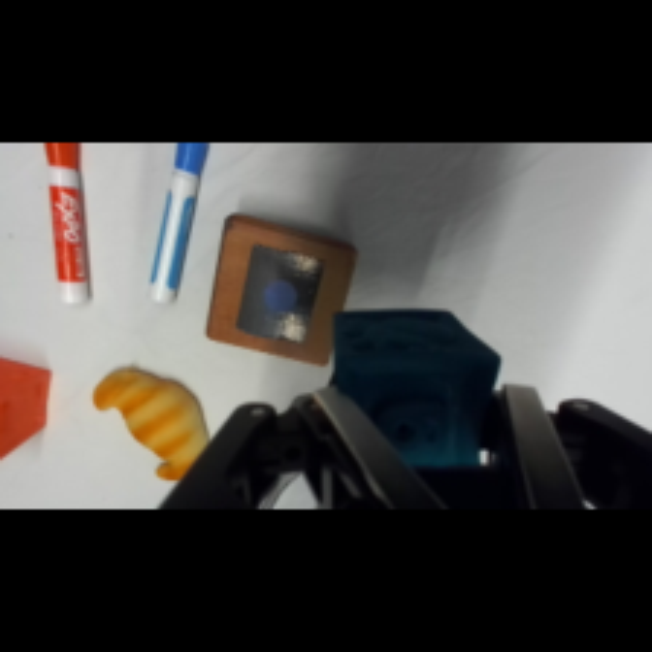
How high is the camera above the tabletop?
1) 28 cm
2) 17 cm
1)
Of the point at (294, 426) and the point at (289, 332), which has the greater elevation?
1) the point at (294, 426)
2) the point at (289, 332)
1)
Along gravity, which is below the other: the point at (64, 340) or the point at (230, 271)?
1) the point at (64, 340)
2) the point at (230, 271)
1)
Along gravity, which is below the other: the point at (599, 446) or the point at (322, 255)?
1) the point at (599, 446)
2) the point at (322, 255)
2)
